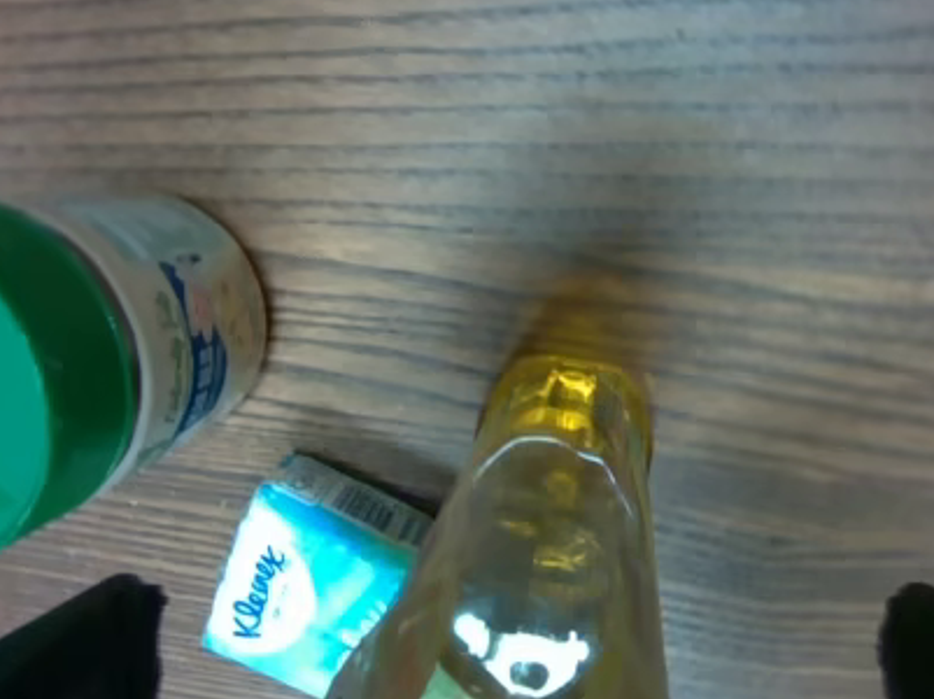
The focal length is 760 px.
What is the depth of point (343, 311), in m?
0.203
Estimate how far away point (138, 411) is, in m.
0.148
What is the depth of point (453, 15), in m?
0.184
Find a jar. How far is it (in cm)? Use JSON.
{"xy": [38, 332], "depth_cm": 12.6}
